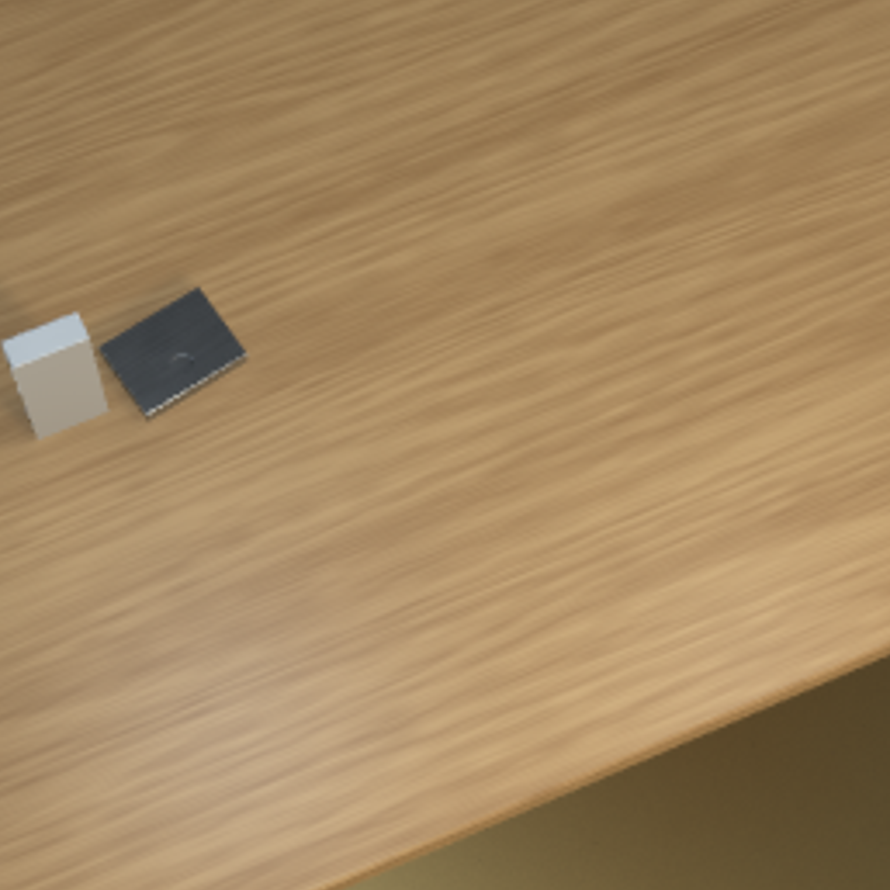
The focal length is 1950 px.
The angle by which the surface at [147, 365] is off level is 0°.
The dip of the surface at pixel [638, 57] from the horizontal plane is 0°.
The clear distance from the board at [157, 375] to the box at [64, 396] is 1.1cm.
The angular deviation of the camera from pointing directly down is 22°.
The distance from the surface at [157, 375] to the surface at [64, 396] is 5.8cm.
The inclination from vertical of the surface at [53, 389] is 0°.
